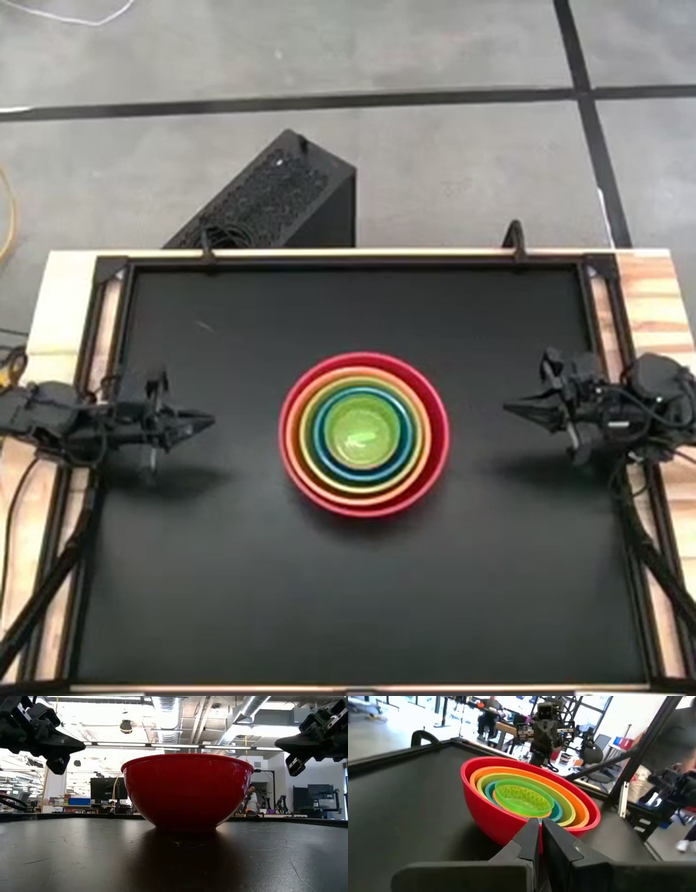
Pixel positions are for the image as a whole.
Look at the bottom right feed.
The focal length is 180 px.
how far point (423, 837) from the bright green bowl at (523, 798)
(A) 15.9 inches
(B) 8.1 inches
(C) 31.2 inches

(B)

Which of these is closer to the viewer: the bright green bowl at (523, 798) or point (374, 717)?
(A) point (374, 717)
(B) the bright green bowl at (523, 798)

(B)

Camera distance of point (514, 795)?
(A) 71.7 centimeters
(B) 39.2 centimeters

(B)

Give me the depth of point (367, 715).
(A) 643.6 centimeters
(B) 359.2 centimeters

(B)

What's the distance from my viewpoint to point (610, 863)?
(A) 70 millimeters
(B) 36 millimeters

(B)

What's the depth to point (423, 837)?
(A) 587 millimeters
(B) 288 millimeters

(B)

